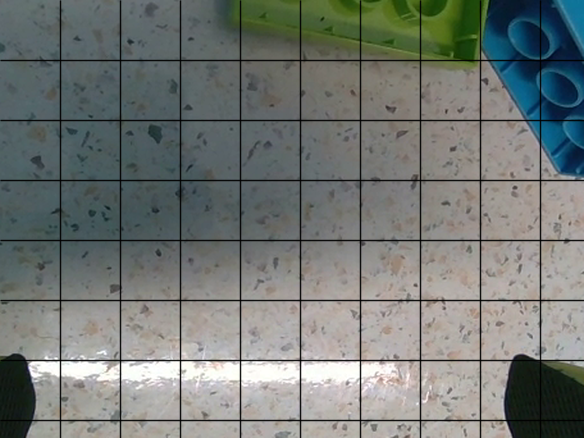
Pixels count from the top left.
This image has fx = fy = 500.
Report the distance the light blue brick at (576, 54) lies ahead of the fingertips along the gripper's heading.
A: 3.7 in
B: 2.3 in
B: 2.3 in
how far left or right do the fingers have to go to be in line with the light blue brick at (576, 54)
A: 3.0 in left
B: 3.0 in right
B: 3.0 in right
